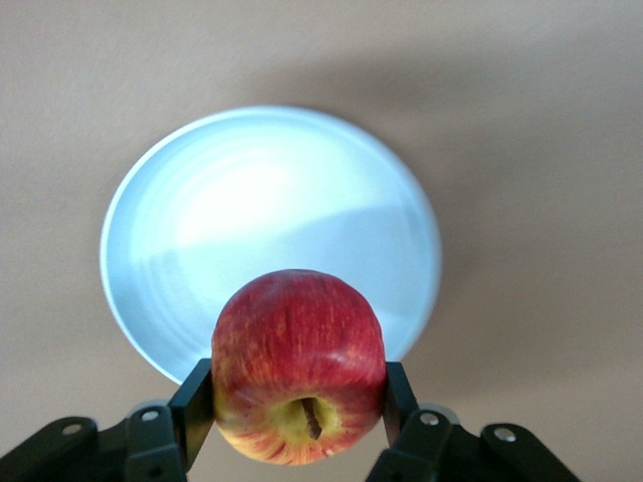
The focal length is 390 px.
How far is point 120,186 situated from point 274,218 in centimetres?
8.8

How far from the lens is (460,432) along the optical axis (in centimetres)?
11.4

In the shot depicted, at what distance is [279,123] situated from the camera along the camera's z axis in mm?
210

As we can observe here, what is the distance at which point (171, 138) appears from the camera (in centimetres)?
20.6

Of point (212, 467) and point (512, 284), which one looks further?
point (212, 467)

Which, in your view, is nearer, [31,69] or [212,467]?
[31,69]

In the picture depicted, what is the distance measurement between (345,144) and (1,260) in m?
0.231

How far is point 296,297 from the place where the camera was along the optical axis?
144 millimetres

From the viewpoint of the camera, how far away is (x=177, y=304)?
0.259 metres

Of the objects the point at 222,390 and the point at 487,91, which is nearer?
the point at 222,390

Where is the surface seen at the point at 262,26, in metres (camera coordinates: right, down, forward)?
(-0.033, -0.117, 0.207)

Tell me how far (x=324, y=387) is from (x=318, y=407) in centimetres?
1.6

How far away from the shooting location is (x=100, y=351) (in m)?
0.277

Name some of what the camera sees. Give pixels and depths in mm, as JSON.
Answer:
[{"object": "apple", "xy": [298, 367], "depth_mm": 128}, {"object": "blue plate", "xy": [250, 202], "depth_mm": 237}]

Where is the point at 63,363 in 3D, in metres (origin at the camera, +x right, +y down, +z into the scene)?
(-0.188, 0.085, 0.278)

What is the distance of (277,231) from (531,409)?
0.839 ft

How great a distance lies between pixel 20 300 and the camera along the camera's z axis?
0.259 meters

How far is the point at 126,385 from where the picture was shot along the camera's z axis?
0.288 meters
